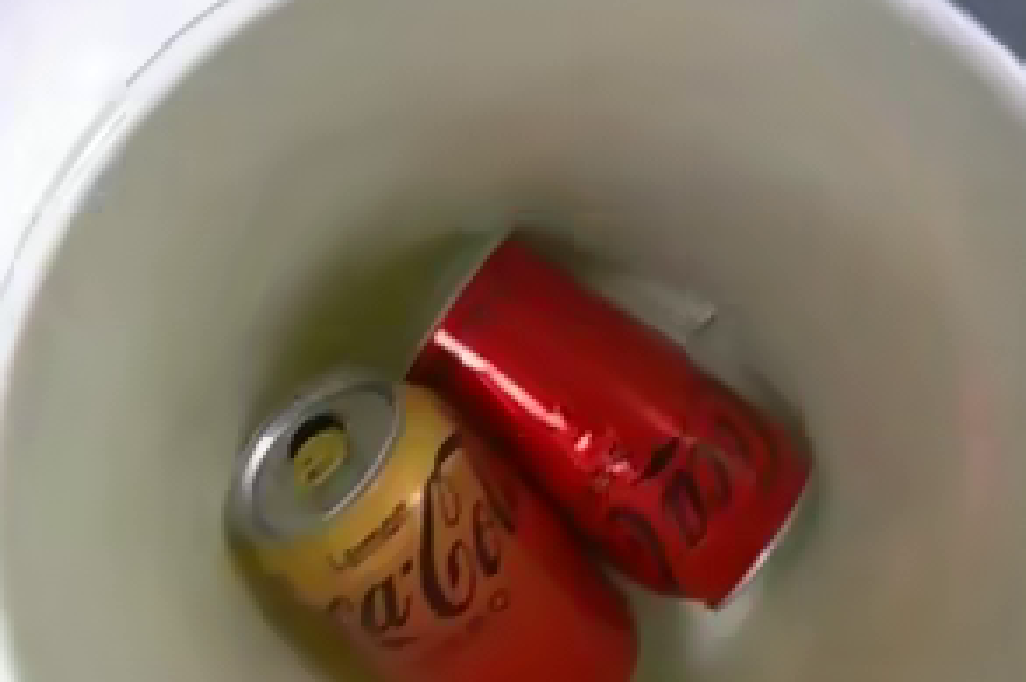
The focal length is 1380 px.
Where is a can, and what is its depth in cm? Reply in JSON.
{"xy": [411, 533], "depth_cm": 34.8}
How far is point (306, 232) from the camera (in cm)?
32.7
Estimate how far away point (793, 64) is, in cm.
27.5
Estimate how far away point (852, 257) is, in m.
0.325
